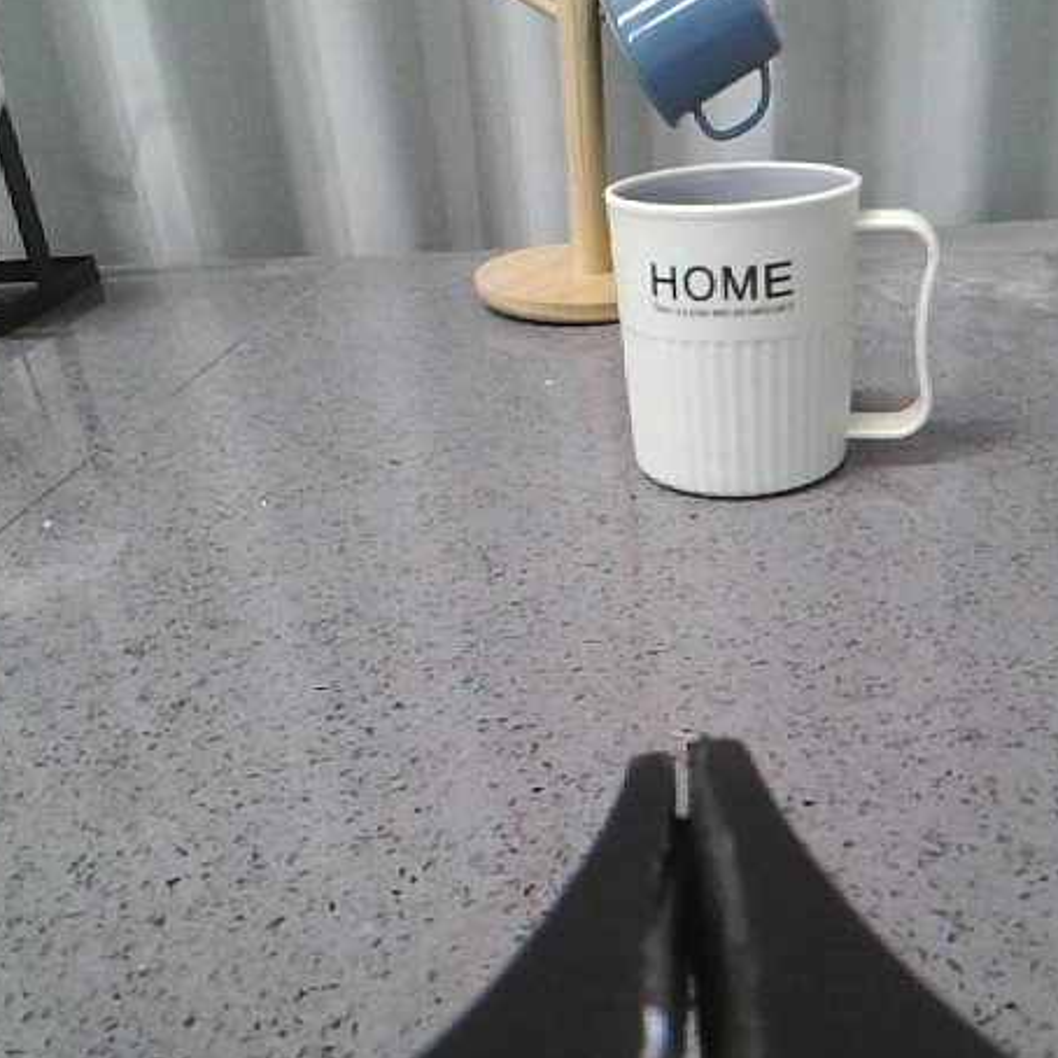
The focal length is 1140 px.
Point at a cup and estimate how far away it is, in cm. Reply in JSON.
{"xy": [735, 336], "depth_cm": 36.1}
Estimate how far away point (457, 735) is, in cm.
27.6
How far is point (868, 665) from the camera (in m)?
0.294
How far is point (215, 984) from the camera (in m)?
0.212
